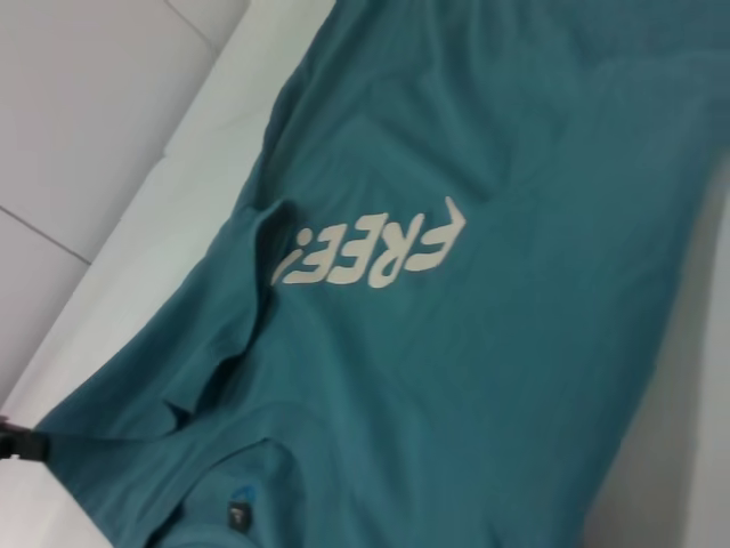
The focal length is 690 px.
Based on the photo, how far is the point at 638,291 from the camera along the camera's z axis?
0.907 feet

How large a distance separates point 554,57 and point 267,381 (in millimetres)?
261

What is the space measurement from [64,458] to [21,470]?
21.3 centimetres

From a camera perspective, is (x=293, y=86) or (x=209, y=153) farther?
(x=209, y=153)

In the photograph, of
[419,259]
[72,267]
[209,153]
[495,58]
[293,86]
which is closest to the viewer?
[419,259]

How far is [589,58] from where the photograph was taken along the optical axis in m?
0.379

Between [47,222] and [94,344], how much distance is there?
0.269 m

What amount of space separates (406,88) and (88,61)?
0.618 meters

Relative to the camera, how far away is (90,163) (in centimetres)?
95.8

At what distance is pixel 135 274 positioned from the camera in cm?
77.0

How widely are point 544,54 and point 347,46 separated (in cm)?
29.9

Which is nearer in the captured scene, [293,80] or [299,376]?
[299,376]

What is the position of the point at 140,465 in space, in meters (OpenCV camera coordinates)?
(-0.163, 0.133, 0.492)

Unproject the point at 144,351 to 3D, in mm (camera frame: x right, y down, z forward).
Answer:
(-173, 57, 531)

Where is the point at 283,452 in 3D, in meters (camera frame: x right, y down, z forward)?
(-0.048, 0.097, 0.382)

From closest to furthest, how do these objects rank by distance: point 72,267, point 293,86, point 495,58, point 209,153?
point 495,58
point 293,86
point 209,153
point 72,267

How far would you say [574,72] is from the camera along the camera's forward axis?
38.1cm

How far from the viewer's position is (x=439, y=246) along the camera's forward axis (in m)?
0.381

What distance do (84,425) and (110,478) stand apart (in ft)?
0.145

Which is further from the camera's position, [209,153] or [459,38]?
[209,153]

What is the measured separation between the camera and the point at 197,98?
3.340 ft

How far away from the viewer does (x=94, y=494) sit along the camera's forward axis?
50.4 cm

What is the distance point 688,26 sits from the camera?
338 millimetres
